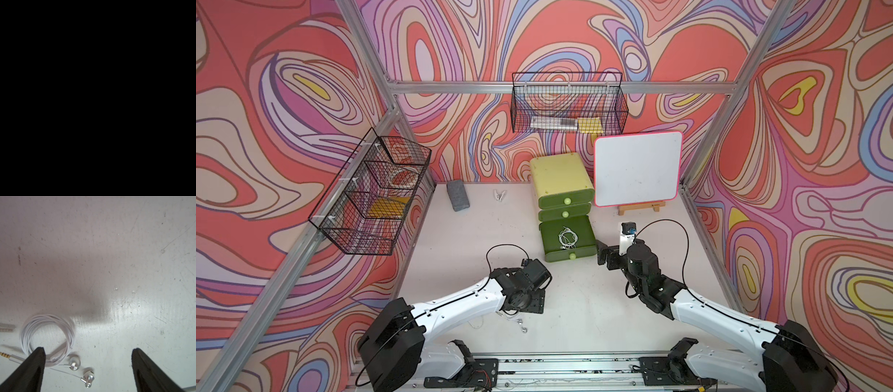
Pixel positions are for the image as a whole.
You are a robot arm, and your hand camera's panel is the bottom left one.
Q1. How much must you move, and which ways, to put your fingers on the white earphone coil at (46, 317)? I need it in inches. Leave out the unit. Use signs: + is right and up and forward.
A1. (-2.1, 0.1, 1.7)

